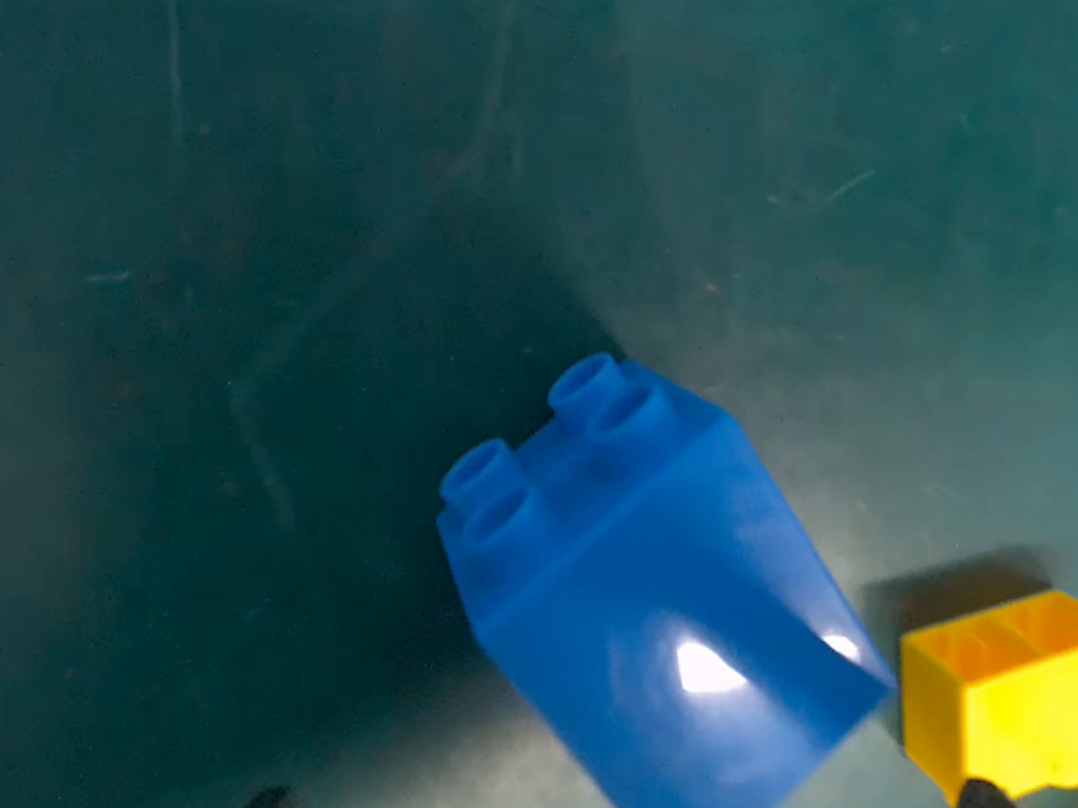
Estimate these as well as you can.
As a shutter curtain closes across the frame starting from the right, which is hidden last, the yellow brick @ [1020, 677] or the blue brick @ [661, 613]?
[A] the blue brick
[B] the yellow brick
[A] the blue brick
Suppose the robot spins its wrist half a turn around the camera's viewing axis. Would the yellow brick @ [1020, 677] then appear right or left of the blue brick @ [661, 613]?
[A] left
[B] right
[A] left
